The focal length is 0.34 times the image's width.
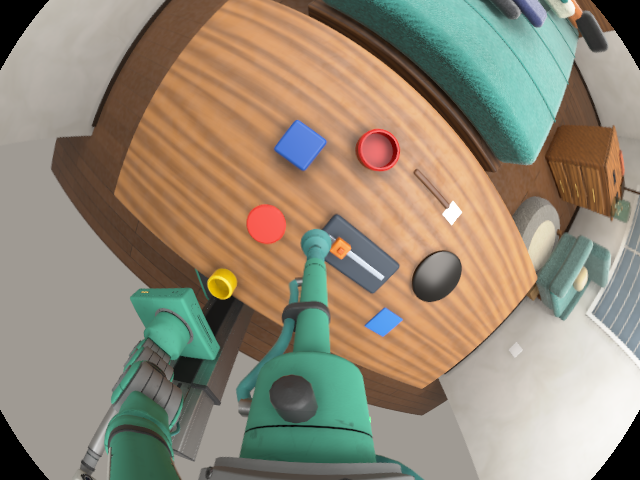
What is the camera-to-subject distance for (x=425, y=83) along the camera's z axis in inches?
32.71

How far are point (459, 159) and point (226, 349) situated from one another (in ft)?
3.492

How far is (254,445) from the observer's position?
0.128 ft

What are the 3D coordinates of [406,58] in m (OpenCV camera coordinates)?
(0.444, -0.932, 0.784)

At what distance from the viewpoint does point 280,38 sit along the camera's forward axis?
0.382 m

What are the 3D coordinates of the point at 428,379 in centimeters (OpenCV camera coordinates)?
(52.7, 67.7, 81.7)

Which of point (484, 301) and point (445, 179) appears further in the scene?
point (484, 301)

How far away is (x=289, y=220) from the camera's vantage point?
1.808 feet

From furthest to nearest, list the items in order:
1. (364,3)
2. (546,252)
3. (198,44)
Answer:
1. (546,252)
2. (364,3)
3. (198,44)

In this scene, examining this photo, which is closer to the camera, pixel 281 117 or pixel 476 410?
pixel 281 117

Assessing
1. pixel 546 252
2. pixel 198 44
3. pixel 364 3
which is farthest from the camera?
pixel 546 252

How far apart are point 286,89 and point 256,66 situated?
0.360 feet

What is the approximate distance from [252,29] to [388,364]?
3.996 ft

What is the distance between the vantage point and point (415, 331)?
0.691m

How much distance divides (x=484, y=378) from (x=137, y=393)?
2.655 m

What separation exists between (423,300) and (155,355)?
0.761 m

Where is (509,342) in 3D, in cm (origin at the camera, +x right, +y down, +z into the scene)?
(197.7, 106.9, 148.4)

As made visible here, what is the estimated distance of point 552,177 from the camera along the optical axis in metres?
1.183

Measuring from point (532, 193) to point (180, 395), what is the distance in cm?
242.9

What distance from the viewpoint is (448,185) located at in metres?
0.516

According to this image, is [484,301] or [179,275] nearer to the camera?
[484,301]

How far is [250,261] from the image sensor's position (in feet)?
1.939

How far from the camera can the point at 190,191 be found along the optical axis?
520mm
